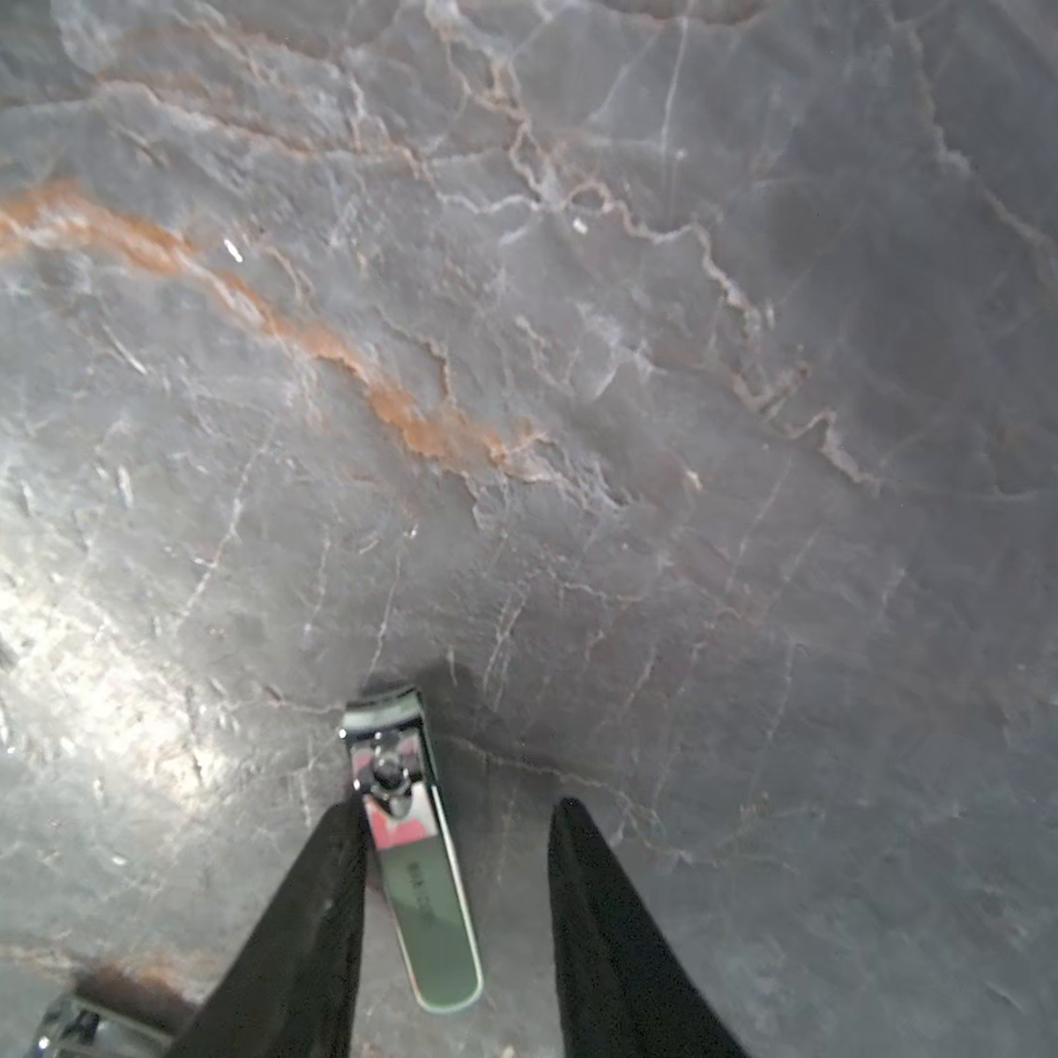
Set the gripper width for the loose clipper at [426, 897]: how wide is it?
13 millimeters
Sanity check: how long is the loose clipper at [426, 897] really?
[A] 112 millimeters
[B] 28 millimeters
[C] 14 millimeters
[D] 56 millimeters
D
